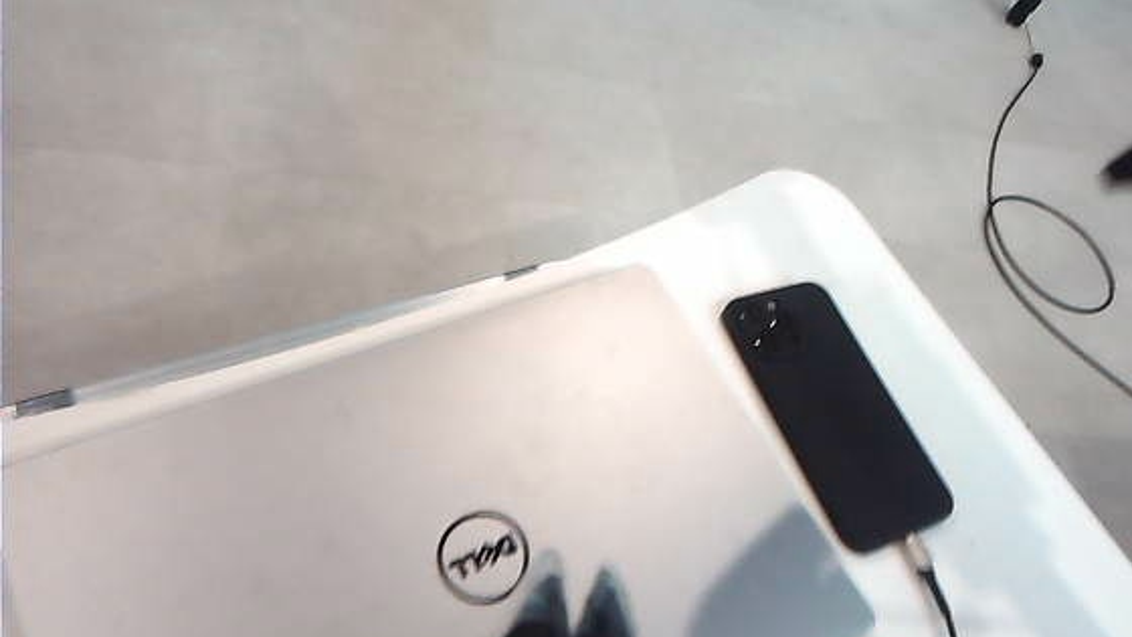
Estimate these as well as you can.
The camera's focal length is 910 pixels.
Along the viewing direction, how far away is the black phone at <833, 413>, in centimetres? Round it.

53 cm or so.

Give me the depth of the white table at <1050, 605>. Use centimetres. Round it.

I'd estimate 52 cm.

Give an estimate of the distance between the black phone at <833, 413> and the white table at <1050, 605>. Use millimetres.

Looks like 158 mm.

